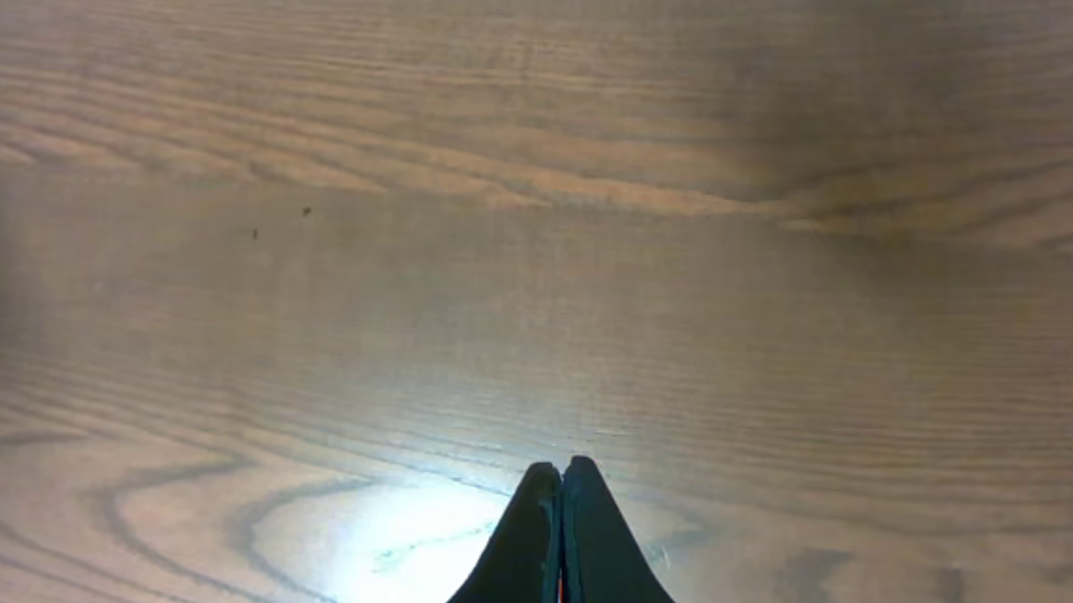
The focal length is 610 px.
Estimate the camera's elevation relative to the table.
Approximately 36.4 centimetres.

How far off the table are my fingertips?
Approximately 26.6 centimetres.

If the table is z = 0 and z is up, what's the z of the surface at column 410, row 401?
Approximately 0.0 centimetres.

